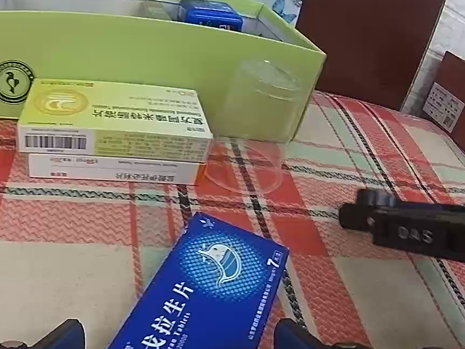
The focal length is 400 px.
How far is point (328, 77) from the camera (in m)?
0.460
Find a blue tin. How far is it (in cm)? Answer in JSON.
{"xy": [211, 15], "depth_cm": 33.5}
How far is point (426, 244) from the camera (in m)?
0.177
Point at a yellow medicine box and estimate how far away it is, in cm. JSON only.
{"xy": [114, 116], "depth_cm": 23.7}
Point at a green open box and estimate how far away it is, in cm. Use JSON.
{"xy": [130, 52], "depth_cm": 25.7}
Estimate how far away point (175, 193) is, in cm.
25.8
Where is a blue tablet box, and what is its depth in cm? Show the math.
Pixel: (192, 326)
Opposite edges: (141, 297), (258, 348)
Size in pixels = √((258 - 141)² + (348 - 297)²) = 128 px
Physical size ≈ 5.6 cm
Depth = focal length · physical size / size in pixels = 400 · 5.6 / 128 = 17.5 cm
